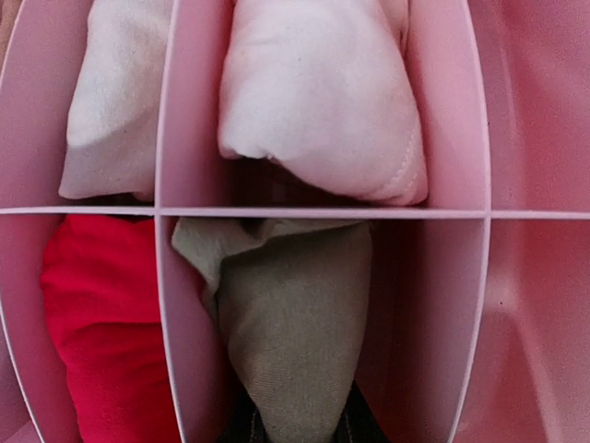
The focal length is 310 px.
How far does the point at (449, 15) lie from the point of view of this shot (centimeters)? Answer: 6.1 centimeters.
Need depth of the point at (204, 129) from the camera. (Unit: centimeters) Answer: 7.3 centimeters.
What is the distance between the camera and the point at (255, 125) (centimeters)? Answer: 6.5 centimeters.
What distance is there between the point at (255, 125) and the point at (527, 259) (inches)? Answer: 4.6 inches.
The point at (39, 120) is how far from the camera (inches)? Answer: 2.8 inches.
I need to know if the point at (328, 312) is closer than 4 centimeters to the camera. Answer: No.
